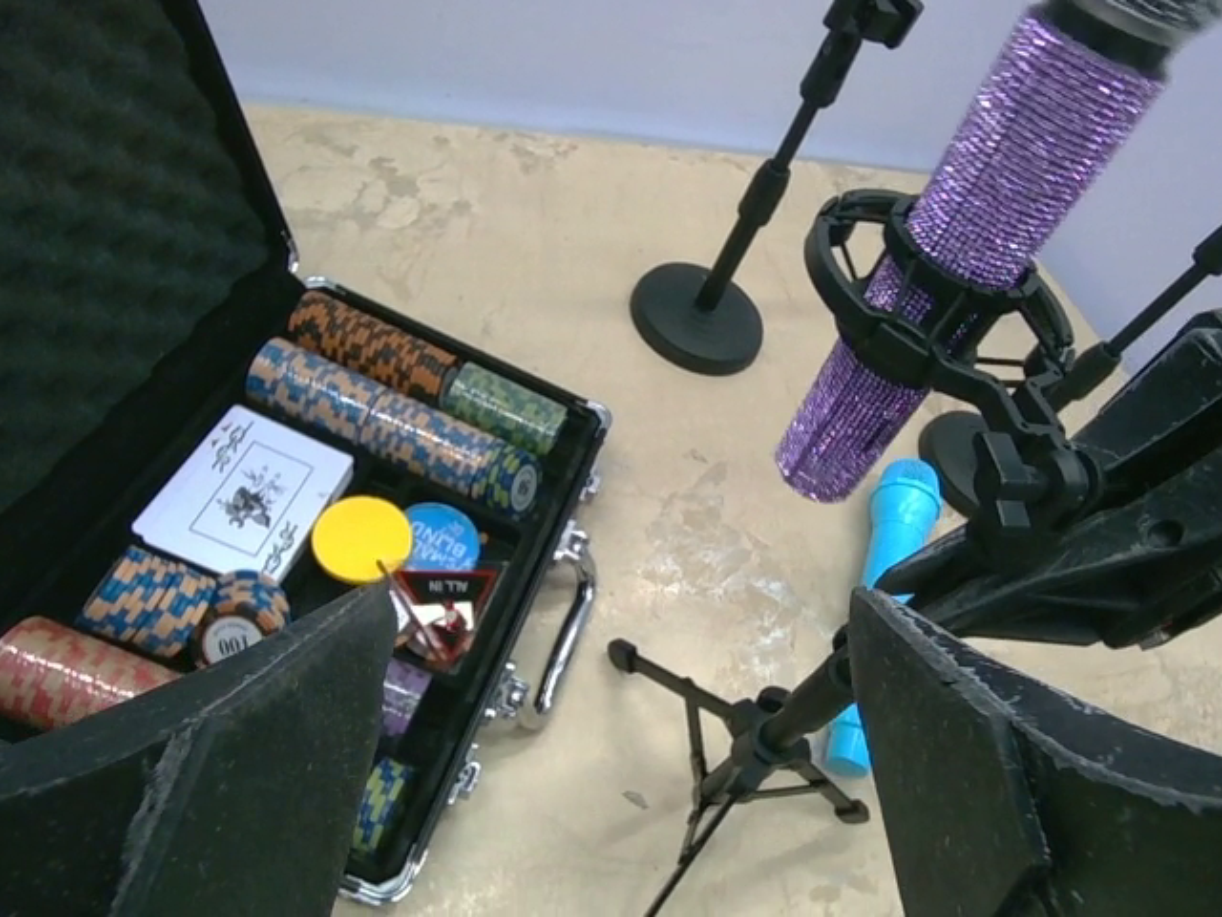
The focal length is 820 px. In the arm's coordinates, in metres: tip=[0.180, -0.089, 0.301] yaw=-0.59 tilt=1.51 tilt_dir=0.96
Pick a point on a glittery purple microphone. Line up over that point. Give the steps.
Glittery purple microphone: pixel (1072, 86)
Going straight down, the gripper lands at: (423, 897)
Error right in the image ~ 0.094 m
Error up in the image ~ 0.129 m
Image right, in the arm's axes = (cos(yaw), sin(yaw)) = (cos(-0.59), sin(-0.59)) = (0.831, -0.556)
Image up, in the arm's axes = (-sin(yaw), cos(yaw)) = (0.556, 0.831)
Move = error right * image right + error up * image up = 0.094 * (0.831, -0.556) + 0.129 * (0.556, 0.831) = (0.150, 0.055) m
Target = tip + move = (0.180, -0.089) + (0.150, 0.055) = (0.330, -0.034) m
Distance to move = sqrt(0.150**2 + 0.055**2) = 0.160 m
Lined up to begin with (within 0.02 m)? 0.160 >= 0.02, so no
